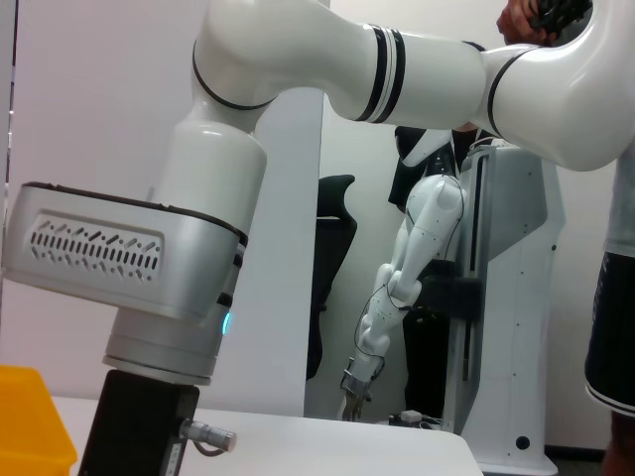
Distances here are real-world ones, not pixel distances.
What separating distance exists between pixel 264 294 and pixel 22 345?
0.323 metres

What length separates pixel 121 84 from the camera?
0.782 meters

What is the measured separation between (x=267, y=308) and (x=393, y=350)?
5.289ft

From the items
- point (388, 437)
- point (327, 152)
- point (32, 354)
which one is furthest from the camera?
point (327, 152)

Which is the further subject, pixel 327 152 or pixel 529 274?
pixel 327 152

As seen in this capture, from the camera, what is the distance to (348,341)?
252.5 cm

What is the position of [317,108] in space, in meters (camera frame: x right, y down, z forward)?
(0.008, -0.170, 0.775)

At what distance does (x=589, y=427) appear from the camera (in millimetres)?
2618

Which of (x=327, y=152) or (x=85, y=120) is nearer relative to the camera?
(x=85, y=120)

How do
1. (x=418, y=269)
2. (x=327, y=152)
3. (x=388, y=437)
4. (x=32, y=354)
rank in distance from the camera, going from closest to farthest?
(x=388, y=437) < (x=32, y=354) < (x=418, y=269) < (x=327, y=152)

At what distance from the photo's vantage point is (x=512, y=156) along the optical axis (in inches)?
75.72

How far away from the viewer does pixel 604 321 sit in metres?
1.172

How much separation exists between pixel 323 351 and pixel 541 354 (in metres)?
0.901

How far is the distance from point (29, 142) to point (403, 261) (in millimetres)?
1451

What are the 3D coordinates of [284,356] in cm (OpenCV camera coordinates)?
(-3.5, 15.1, 78.7)

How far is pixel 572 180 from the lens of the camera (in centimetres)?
254.8

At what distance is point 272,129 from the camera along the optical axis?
2.545ft

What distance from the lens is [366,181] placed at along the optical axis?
2505mm

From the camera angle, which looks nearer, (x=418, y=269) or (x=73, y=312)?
(x=73, y=312)

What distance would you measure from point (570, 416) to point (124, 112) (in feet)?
8.042

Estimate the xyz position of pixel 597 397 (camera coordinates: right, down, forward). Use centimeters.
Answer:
(56.2, 30.7, 119.6)

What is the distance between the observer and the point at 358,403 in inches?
79.60

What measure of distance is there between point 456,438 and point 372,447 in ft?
0.367
